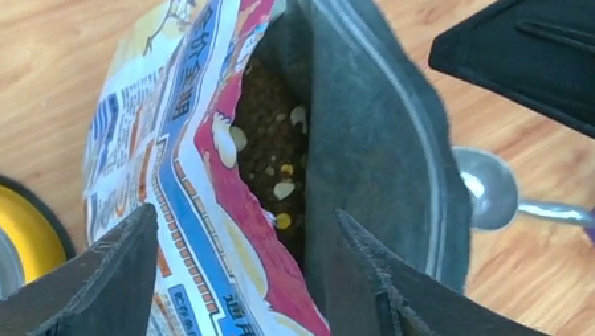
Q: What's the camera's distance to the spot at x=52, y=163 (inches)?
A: ~19.1 in
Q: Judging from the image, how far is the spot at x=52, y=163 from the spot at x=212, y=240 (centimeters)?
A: ~31.2 cm
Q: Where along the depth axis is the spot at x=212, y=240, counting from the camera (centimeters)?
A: ~23.4 cm
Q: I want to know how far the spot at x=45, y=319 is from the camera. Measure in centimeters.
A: ~7.5 cm
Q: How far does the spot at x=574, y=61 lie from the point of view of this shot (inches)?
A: ~7.4 in
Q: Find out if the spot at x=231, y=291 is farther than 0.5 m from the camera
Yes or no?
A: no
